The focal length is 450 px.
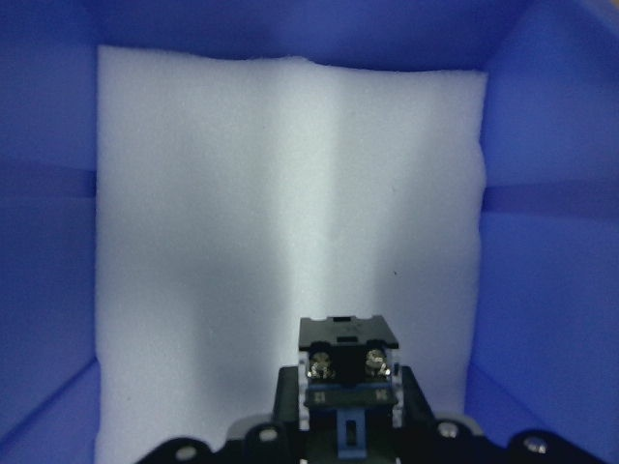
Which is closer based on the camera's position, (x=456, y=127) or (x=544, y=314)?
(x=544, y=314)

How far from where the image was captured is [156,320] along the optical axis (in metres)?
0.202

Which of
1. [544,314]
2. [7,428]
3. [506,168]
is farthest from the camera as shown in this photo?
[506,168]

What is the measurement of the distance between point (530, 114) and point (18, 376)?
0.206 meters

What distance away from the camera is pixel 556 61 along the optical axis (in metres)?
0.164

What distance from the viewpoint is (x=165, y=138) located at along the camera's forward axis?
19.6 cm

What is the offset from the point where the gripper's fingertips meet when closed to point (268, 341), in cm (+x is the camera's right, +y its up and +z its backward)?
(-3.2, 0.7, -4.7)

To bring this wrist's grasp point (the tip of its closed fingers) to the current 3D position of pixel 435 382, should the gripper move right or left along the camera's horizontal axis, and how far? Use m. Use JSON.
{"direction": "right", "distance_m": 0.047}

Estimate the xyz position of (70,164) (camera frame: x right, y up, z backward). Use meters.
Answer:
(-0.092, 0.026, -0.172)

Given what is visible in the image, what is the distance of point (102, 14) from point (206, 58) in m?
0.043

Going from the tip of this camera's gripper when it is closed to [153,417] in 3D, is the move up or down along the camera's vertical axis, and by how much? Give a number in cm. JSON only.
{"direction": "down", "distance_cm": 2.7}

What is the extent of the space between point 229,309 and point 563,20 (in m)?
0.175

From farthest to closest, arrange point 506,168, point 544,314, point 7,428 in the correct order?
point 506,168 > point 544,314 > point 7,428

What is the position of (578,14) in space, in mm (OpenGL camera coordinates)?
(92, 75, -153)

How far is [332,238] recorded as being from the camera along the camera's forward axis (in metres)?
0.206

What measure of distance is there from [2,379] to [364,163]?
15.6cm

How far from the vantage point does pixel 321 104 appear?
20.1cm

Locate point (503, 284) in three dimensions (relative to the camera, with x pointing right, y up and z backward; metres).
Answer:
(0.083, -0.023, -0.195)

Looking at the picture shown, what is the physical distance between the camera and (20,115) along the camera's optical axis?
0.143 metres

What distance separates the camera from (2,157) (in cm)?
13.5

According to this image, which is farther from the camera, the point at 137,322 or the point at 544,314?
the point at 137,322

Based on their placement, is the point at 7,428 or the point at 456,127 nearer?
the point at 7,428

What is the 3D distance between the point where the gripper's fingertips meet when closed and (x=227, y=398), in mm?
71

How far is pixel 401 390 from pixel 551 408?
70mm

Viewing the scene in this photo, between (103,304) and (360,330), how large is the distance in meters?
0.119

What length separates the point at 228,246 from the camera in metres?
0.203

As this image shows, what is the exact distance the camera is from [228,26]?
182 mm
